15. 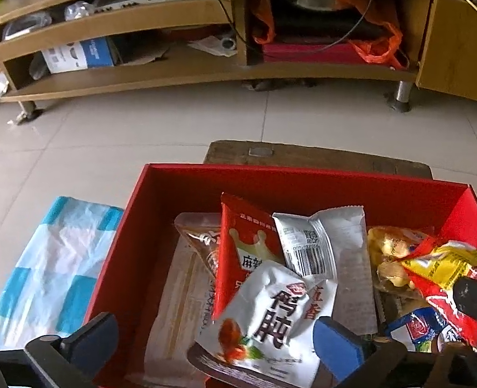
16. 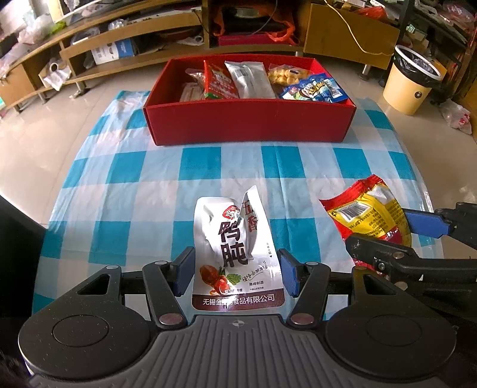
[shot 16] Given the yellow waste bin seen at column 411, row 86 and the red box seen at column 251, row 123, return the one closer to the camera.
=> The red box.
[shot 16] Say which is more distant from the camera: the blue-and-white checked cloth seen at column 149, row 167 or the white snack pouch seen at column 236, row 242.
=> The blue-and-white checked cloth.
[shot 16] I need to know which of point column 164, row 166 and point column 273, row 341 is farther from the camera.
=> Point column 164, row 166.
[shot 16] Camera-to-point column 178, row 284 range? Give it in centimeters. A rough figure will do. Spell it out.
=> Ten centimetres.
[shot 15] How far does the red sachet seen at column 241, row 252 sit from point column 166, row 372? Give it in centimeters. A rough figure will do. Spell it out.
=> Ten centimetres.
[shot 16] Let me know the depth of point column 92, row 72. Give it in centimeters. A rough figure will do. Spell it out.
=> Seventy-seven centimetres.
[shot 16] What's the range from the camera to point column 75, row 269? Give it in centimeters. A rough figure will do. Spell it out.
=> Twenty-one centimetres.
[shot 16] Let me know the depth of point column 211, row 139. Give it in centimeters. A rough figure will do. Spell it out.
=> Thirty centimetres.
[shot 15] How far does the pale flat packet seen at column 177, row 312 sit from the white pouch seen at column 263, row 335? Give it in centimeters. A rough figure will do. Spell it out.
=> Eight centimetres.
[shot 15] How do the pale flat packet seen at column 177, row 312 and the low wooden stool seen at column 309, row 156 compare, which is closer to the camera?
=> The pale flat packet.
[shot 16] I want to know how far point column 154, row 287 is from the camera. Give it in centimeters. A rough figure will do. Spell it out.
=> Eight centimetres.
